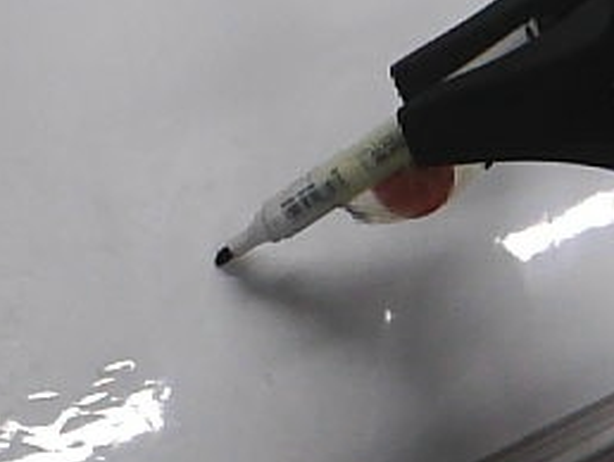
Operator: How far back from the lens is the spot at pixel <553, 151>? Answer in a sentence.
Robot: That's 33.3 centimetres.
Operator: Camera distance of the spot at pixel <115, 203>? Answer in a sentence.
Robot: I'd estimate 38.1 centimetres.
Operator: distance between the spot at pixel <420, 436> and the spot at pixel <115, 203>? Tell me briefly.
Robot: ~13.6 centimetres
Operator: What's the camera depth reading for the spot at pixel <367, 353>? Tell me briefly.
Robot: About 41.4 centimetres from the camera.
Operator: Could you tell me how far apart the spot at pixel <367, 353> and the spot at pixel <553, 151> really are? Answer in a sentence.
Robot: The distance is about 11.6 centimetres.
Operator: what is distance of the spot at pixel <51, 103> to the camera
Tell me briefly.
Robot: Roughly 37.8 centimetres.
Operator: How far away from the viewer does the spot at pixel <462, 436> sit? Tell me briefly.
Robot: About 42.4 centimetres.
